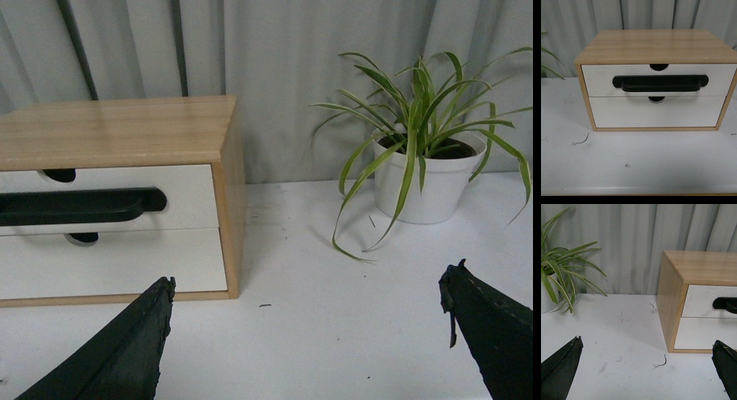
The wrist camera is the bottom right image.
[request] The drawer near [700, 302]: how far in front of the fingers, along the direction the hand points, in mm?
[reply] Around 224 mm forward.
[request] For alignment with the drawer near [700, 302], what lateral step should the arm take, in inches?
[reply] From here, 5.5 in to the right.
